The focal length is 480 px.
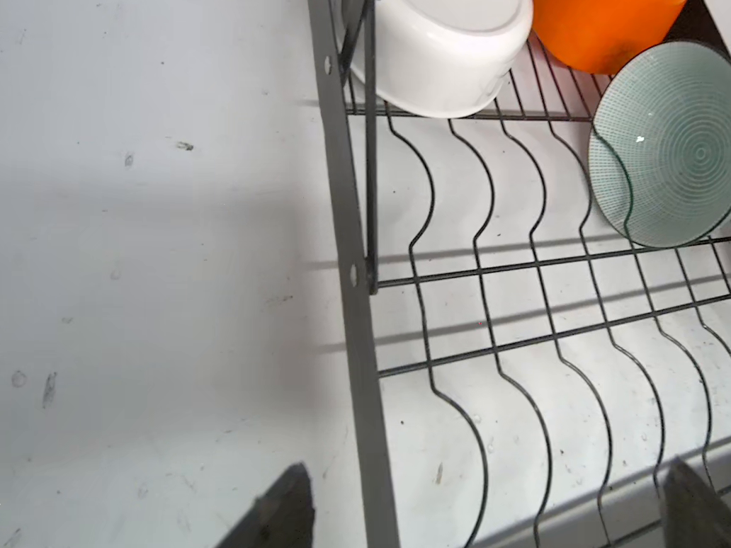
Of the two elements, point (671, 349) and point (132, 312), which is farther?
point (671, 349)

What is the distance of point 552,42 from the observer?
292mm

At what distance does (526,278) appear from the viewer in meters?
0.261

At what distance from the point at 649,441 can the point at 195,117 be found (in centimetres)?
29.1

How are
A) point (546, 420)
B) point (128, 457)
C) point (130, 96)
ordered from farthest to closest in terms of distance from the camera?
point (130, 96), point (546, 420), point (128, 457)

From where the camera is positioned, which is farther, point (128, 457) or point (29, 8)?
point (29, 8)

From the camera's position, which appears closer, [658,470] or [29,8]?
[658,470]

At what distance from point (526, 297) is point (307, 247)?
4.69 inches

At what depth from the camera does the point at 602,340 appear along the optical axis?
0.850ft

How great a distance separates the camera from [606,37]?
0.273 m

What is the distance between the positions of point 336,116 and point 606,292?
7.24 inches

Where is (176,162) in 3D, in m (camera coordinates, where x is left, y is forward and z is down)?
(0.087, 0.257, -0.052)

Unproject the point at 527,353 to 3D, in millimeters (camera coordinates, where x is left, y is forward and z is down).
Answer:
(-87, 248, 40)

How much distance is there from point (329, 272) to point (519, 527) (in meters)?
0.145

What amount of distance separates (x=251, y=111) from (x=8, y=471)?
0.167 meters

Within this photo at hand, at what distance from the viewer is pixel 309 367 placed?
238 mm

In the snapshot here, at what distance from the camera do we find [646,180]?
0.266m

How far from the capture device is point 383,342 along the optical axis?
0.244m

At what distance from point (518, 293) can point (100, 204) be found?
203mm

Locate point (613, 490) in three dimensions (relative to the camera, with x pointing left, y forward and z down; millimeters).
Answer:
(-127, 236, 105)

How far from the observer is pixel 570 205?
0.285m

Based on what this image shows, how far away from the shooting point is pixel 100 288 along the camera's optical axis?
0.235 meters

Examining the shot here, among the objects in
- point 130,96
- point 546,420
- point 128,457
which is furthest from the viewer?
point 130,96
